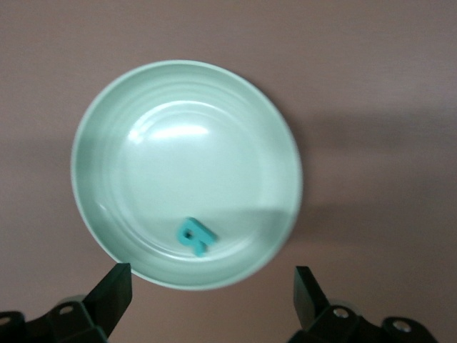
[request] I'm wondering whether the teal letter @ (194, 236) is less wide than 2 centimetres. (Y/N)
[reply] N
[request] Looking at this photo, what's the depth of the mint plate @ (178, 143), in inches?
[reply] 10.0
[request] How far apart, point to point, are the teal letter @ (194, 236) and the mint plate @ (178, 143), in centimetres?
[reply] 8.9
